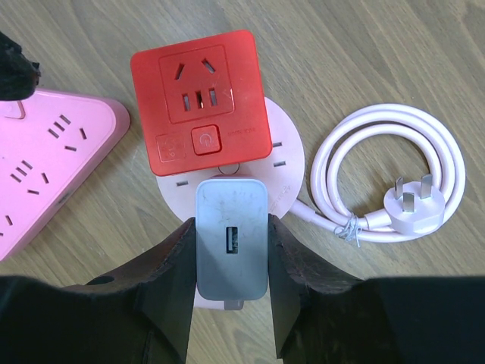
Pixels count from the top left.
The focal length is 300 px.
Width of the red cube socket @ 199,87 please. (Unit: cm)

5.8 centimeters

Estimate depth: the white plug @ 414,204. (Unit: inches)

7.6 inches

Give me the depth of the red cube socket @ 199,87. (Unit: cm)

13.7 centimeters

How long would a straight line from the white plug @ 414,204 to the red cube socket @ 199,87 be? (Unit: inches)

6.0 inches

